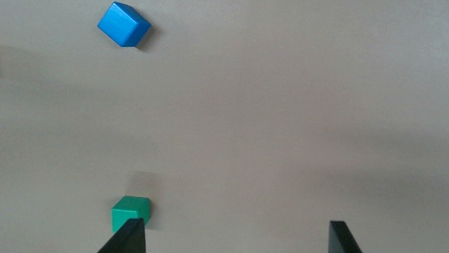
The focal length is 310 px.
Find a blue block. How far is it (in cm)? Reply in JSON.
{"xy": [123, 23], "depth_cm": 47.9}
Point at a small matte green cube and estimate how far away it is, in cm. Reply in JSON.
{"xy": [130, 207], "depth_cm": 55.7}
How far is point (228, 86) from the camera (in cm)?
54.2
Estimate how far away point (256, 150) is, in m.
0.565
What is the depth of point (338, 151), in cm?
55.8
